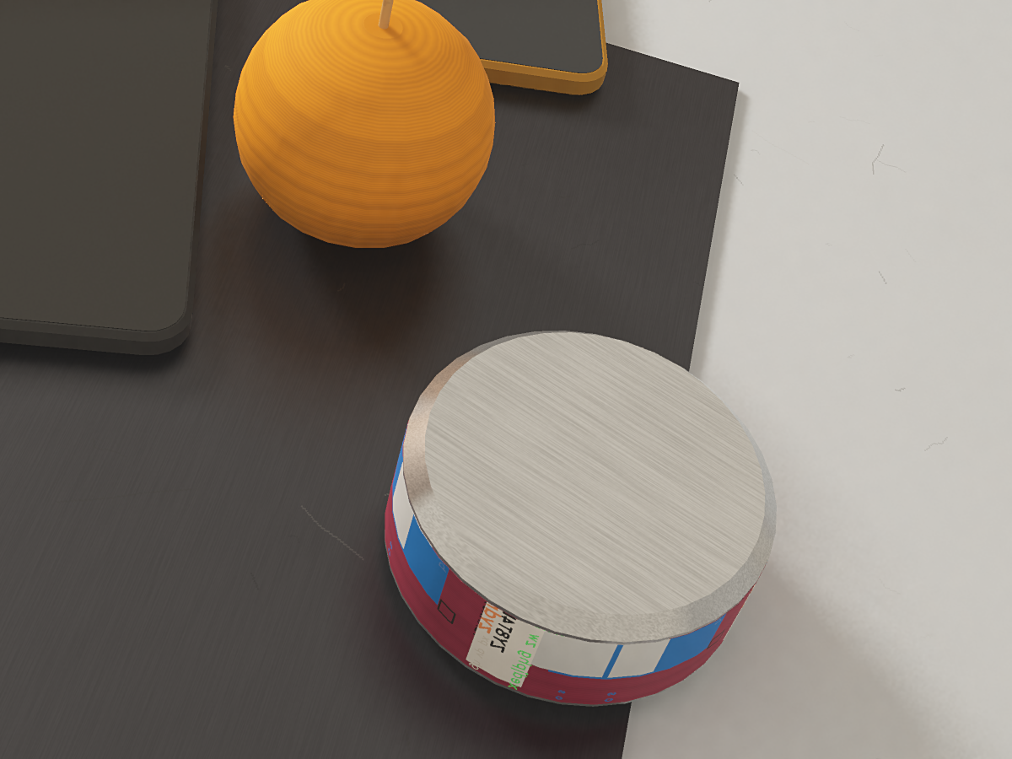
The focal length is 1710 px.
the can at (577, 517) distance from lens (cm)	37
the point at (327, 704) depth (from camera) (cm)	36
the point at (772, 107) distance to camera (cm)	53
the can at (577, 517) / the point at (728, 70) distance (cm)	22
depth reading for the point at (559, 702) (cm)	37
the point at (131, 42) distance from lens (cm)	47
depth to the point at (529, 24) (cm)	52
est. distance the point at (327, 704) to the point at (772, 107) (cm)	26
